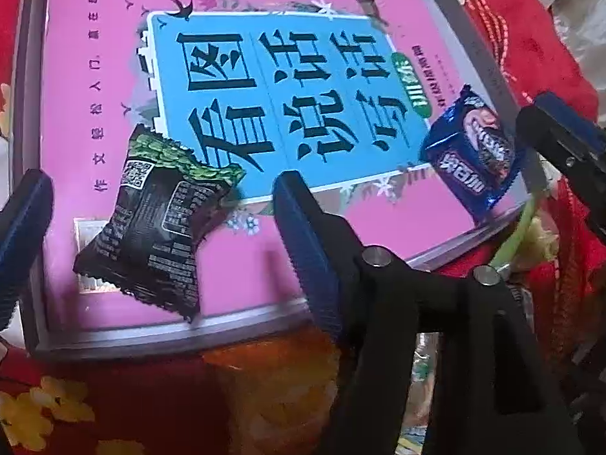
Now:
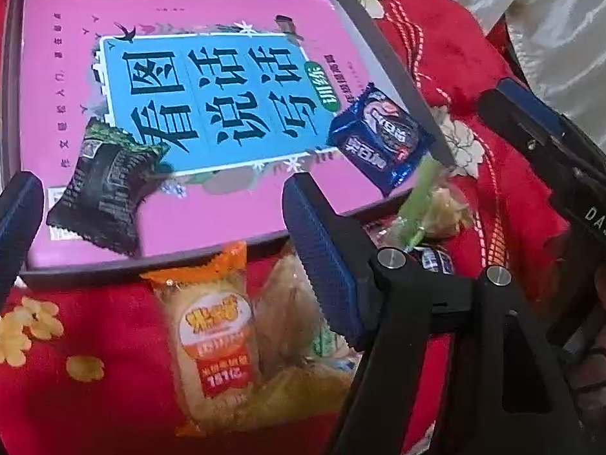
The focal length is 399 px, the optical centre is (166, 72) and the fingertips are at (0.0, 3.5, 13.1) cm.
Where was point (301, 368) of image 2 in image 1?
out of view
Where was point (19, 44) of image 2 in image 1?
[43, 19]
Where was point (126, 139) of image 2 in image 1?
[186, 159]
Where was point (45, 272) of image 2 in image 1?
[73, 354]
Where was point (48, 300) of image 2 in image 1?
[76, 380]
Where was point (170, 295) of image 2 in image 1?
[242, 384]
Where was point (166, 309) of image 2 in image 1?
[234, 398]
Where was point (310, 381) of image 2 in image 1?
out of view
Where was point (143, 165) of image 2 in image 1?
[210, 201]
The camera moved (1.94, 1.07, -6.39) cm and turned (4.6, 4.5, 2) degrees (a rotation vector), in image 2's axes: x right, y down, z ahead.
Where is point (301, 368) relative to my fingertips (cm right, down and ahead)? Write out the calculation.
Match in image 1: out of view, so can't triangulate
Depth ≈ 11.6 cm
Right of the camera ≈ 5.2 cm
Down from the camera ≈ 11.4 cm
Offset = (right, down, depth) - fingertips = (5.2, 11.4, 11.6) - (0.0, 3.5, 13.1) = (5.2, 7.9, -1.5) cm
Between the fingers? no
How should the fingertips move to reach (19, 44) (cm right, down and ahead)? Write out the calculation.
Match in image 1: (43, 19)
Lens distortion: too large to triangulate
Depth ≈ 26.6 cm
Right of the camera ≈ -10.3 cm
Down from the camera ≈ -2.0 cm
Offset = (right, down, depth) - fingertips = (-10.3, -2.0, 26.6) - (0.0, 3.5, 13.1) = (-10.3, -5.5, 13.5) cm
Between the fingers? no
